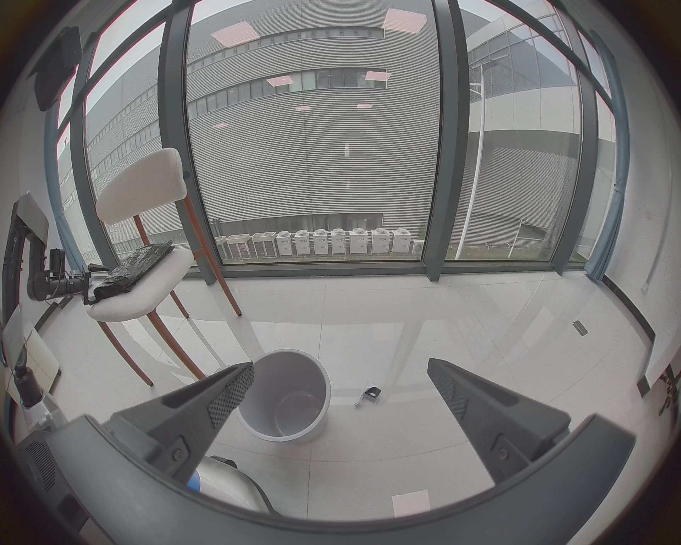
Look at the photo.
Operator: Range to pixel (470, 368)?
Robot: 561 mm.
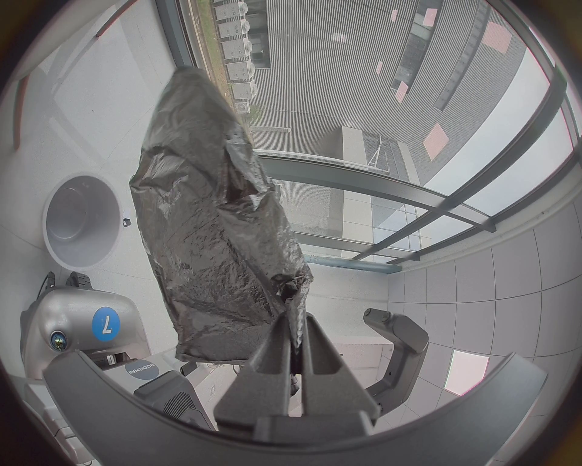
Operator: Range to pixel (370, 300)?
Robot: 3356 mm.
